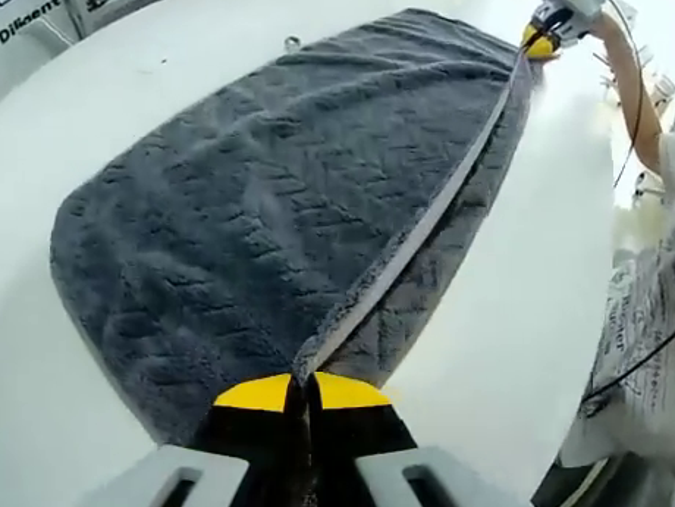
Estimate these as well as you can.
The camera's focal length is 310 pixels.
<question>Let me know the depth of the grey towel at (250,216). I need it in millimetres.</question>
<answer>193</answer>
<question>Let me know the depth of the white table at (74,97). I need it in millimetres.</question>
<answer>308</answer>
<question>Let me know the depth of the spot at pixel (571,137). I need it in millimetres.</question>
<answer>269</answer>
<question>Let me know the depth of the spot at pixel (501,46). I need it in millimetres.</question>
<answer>377</answer>
